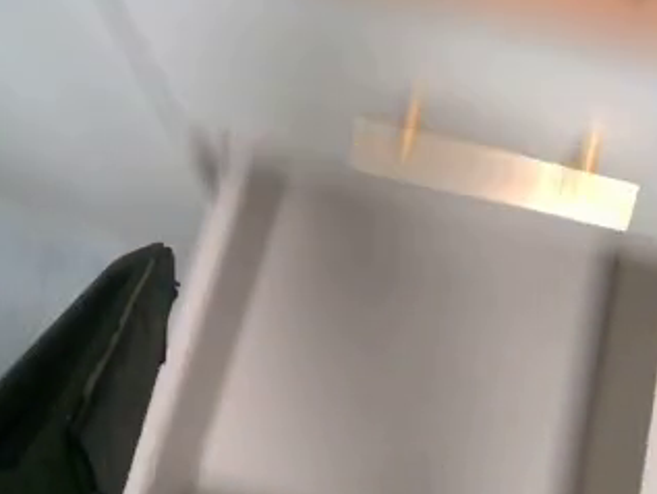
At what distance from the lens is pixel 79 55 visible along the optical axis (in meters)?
0.381

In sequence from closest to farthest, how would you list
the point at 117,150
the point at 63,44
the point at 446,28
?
the point at 446,28 → the point at 63,44 → the point at 117,150

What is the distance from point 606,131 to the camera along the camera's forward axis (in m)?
0.301

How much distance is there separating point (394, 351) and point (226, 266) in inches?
6.99

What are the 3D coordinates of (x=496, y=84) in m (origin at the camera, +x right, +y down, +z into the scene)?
(0.073, -0.069, 0.290)

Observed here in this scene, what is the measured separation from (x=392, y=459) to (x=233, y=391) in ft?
0.487

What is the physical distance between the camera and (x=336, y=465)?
22.41 inches

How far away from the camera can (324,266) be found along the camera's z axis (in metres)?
0.604

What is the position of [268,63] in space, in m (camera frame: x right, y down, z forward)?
(-0.027, -0.087, 0.331)

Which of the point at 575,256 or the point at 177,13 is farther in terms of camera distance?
the point at 575,256

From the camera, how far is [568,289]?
22.57 inches

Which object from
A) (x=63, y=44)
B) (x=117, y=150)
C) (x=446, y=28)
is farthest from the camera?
(x=117, y=150)

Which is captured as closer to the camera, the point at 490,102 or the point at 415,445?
the point at 490,102

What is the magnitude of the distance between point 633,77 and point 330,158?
0.202 m

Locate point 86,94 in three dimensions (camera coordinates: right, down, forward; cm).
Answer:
(-14.5, -9.2, 43.1)

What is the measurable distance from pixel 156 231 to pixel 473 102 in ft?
1.593

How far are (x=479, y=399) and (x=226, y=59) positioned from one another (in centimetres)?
36.2

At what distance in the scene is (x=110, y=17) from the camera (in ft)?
1.084

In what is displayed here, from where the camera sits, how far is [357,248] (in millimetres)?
603

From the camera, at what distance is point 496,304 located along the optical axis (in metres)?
0.579

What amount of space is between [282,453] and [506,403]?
0.639 feet

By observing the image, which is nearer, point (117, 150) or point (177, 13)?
point (177, 13)

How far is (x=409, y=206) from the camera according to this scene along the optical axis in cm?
60.0
